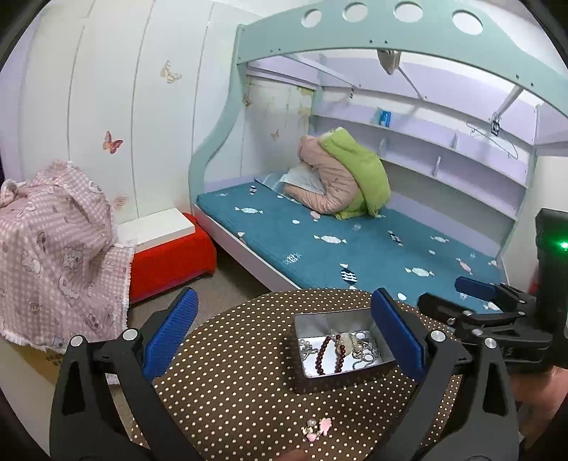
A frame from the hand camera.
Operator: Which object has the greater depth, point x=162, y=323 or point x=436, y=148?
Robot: point x=436, y=148
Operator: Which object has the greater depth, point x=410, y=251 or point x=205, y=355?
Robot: point x=410, y=251
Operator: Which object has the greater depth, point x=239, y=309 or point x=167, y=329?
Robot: point x=239, y=309
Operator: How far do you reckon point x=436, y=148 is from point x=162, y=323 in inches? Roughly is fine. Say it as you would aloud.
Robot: sixty-seven inches
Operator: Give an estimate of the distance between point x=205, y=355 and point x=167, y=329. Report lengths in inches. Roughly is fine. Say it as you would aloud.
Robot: nine inches
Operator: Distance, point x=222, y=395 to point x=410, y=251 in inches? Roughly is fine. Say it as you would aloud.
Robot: forty-seven inches
